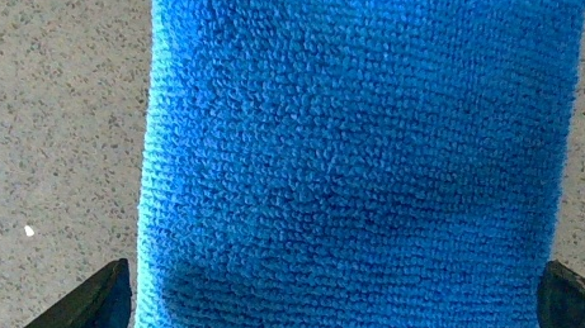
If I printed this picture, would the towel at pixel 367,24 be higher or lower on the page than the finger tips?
Higher.
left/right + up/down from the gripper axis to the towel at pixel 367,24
Right 0.6 centimetres / up 4.8 centimetres.
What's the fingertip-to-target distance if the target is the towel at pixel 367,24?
Around 5.0 centimetres.
